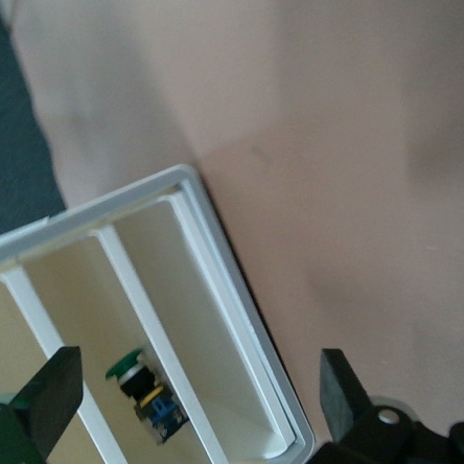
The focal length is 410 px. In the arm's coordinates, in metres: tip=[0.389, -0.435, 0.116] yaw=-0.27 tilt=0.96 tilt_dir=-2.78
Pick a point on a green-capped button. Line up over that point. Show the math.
Green-capped button: pixel (143, 391)
Spot straight below the gripper: (369, 243)
Gap right in the picture ~ -0.128 m
Gap up in the picture ~ -0.184 m
Picture right, in the arm's axes = (cos(yaw), sin(yaw)) = (cos(-0.27), sin(-0.27)) = (0.964, -0.267)
Picture up, in the arm's axes = (-sin(yaw), cos(yaw)) = (0.267, 0.964)
Move = gap right * picture right + gap up * picture up = -0.128 * (0.964, -0.267) + (-0.184) * (0.267, 0.964) = (-0.173, -0.143) m
New position = tip + move = (0.389, -0.435) + (-0.173, -0.143) = (0.216, -0.578) m
Length of the move = sqrt((-0.173)**2 + (-0.143)**2) = 0.224 m
Already lined up (within 0.02 m)? 0.224 >= 0.02, so no
